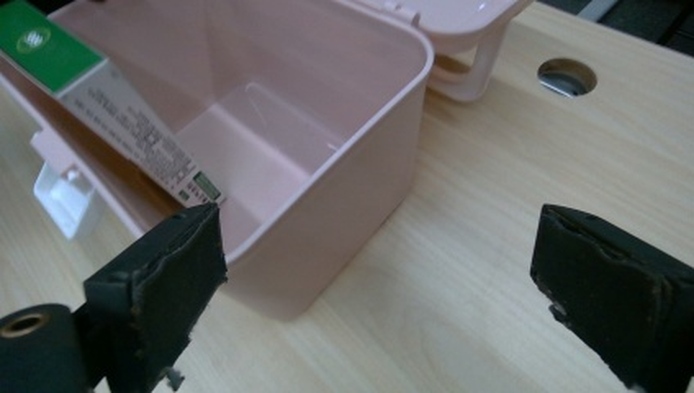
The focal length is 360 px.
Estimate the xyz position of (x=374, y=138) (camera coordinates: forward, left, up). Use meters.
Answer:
(0.171, -0.013, 0.028)

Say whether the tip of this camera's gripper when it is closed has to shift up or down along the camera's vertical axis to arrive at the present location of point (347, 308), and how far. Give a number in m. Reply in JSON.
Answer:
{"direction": "down", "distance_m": 0.069}

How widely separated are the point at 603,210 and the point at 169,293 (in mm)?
290

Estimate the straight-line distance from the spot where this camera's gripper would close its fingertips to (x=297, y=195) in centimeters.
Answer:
4.3

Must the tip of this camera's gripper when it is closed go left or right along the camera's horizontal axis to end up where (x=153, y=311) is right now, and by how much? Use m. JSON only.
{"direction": "left", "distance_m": 0.042}

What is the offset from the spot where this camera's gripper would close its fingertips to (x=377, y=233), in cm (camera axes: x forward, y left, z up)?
(15.1, -1.4, -2.1)

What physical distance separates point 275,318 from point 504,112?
251 millimetres

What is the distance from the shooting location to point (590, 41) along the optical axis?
34.1cm

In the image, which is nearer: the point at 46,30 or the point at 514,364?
the point at 46,30

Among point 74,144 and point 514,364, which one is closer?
point 74,144

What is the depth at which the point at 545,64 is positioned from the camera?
335mm

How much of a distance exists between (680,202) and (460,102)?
17.5cm

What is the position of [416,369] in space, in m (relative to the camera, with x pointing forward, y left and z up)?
(0.217, -0.043, -0.106)

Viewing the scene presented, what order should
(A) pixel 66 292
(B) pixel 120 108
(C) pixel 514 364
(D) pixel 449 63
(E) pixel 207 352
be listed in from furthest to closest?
(D) pixel 449 63 → (A) pixel 66 292 → (E) pixel 207 352 → (C) pixel 514 364 → (B) pixel 120 108

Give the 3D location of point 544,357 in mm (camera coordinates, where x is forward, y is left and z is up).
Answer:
(213, -119, -98)

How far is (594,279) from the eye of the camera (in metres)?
0.071

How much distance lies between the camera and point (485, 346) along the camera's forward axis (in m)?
0.219

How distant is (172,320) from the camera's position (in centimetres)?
6.8

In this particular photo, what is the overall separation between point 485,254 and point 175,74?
0.283 meters

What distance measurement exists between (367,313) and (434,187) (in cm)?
10.9

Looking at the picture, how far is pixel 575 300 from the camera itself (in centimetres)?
7.7

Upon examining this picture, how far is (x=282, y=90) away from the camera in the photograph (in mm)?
333

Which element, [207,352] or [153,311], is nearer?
[153,311]

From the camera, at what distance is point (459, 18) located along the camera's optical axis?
0.221m

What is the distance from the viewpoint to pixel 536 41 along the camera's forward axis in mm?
348

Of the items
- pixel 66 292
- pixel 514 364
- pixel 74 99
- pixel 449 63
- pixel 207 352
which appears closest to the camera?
pixel 74 99

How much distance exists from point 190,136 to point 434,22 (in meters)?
0.230
